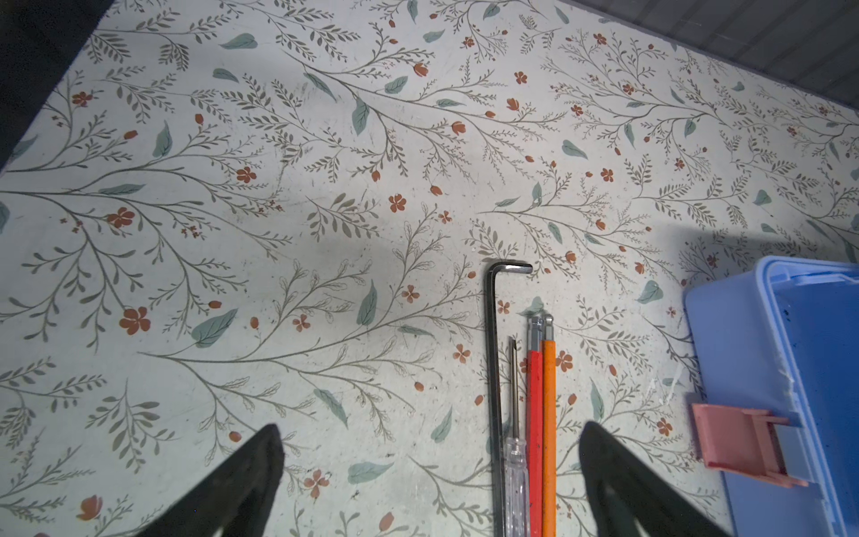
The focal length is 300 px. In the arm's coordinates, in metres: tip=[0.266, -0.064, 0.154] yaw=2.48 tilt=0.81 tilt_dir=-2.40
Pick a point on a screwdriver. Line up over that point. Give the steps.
Screwdriver: pixel (514, 452)
Spot straight below the gripper: (392, 406)
Error right in the picture ≈ 0.091 m
Error up in the picture ≈ -0.031 m
Picture right, in the arm's axes = (cos(yaw), sin(yaw)) = (cos(2.48), sin(2.48)) = (-0.789, 0.614)
Picture up, in the arm's axes = (-sin(yaw), cos(yaw)) = (-0.614, -0.789)
Move = error right × picture right + error up × picture up = 0.091 × (-0.789, 0.614) + (-0.031) × (-0.614, -0.789) = (-0.053, 0.080) m
Target = tip + move = (0.266, -0.064) + (-0.053, 0.080) = (0.213, 0.016) m
Length of the move = √((-0.053)² + 0.080²) = 0.096 m
Lined up to begin with (within 0.02 m)? 0.096 ≥ 0.02, so no
